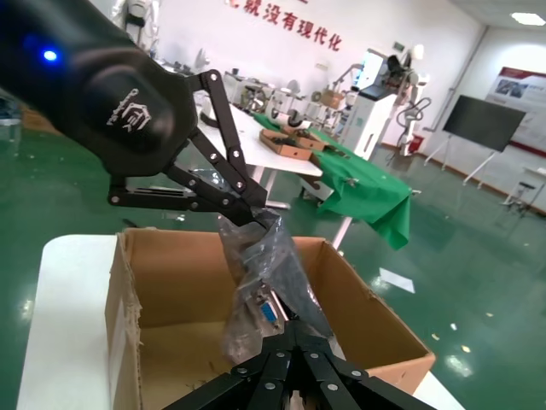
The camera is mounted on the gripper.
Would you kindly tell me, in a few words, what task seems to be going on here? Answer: Handling a plastic-wrapped item over a cardboard box
How far from the camera would you say pixel (34, 284) is? (Unit: m) Round it. Reply in plain English. Answer: Depth: 1.5 meters.
Please report the distance between the lens and the open box @ (170, 299). (Unit: m) Round it. Reply in plain English. Answer: Around 0.5 meters.
how far pixel (34, 284) from the open box @ (170, 299)
(Unit: m) Round it. Reply in plain English. Answer: I'd say 1.4 meters.
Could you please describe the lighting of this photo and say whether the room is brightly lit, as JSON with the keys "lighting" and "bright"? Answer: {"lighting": "bright indoor lighting with some reflections on the floor", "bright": true}
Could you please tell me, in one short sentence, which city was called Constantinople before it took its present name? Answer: Istanbul was formerly called Constantinople.
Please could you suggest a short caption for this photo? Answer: Robot grippers at work in a lab
